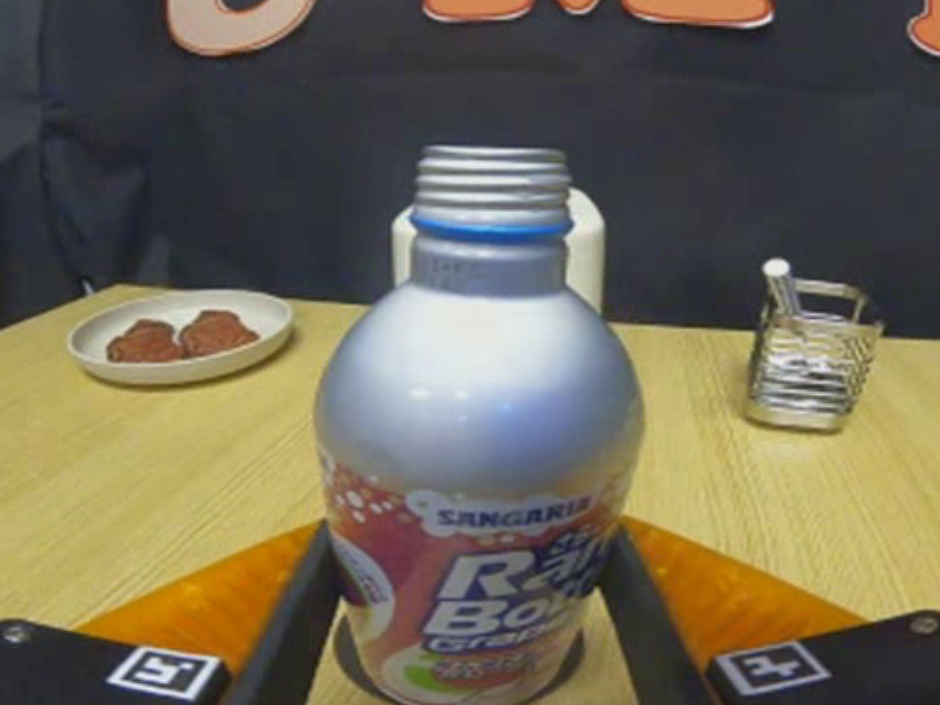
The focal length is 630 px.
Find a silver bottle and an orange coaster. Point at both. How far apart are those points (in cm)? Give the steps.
Silver bottle: at (476, 445), depth ≈ 9.9 cm
Orange coaster: at (190, 606), depth ≈ 9.9 cm
Difference in the image plane ≈ 6.7 cm
Depth difference = 9.9 − 9.9 = 0.0 cm
Straight-line distance = √(difference in the image plane² + depth difference²) = √(6.7² + 0.0²) = 6.7 cm
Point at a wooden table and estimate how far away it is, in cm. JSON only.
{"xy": [4, 474], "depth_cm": 33.2}
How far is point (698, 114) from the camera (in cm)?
63.1
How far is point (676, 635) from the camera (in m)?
0.090
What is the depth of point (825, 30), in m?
0.545
